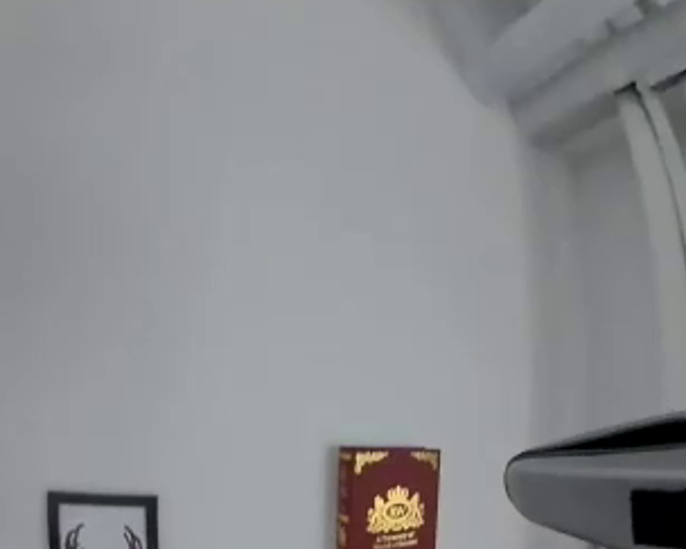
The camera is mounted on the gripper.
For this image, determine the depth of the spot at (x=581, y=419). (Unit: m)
About 0.800 meters.
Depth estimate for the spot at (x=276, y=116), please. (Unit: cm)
About 68.6 centimeters.
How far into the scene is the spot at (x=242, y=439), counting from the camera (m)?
About 0.468 meters.
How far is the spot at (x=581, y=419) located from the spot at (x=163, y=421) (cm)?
About 105.8 centimeters.
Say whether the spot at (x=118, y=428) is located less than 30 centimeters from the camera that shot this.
No.
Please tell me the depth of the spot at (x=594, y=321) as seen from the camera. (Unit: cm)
About 91.2 centimeters.
